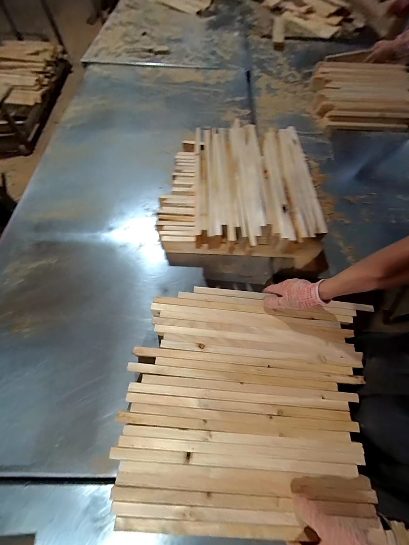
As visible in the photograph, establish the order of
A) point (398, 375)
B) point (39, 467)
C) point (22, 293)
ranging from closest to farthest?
point (398, 375) < point (39, 467) < point (22, 293)

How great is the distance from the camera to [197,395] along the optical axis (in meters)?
0.496

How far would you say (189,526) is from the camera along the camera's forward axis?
1.287ft

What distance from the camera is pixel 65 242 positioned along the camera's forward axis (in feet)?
2.483

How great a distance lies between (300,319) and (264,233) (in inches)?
10.11

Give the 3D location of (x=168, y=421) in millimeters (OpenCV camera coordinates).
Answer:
(-76, 321, 471)

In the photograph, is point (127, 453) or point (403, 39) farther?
point (403, 39)

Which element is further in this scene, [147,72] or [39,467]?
[147,72]

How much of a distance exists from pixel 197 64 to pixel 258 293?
1608 mm

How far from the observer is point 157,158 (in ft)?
3.147

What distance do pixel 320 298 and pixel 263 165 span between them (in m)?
0.477

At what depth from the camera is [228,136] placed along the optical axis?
0.808 meters

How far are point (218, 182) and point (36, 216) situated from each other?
26.36 inches

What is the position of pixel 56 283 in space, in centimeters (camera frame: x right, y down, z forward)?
(-46.2, 3.4, 68.5)

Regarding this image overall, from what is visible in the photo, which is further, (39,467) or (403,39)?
(403,39)

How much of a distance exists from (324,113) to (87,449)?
1629 mm

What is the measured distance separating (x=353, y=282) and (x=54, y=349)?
2.488ft

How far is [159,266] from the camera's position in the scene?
70.1cm

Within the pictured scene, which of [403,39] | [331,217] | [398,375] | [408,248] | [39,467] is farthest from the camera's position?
[403,39]

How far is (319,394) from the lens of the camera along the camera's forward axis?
1.643ft

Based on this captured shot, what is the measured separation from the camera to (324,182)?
3.074 ft

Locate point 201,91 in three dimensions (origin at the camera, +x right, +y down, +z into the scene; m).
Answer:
(-0.015, -1.001, 1.216)

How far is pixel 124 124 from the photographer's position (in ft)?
3.596
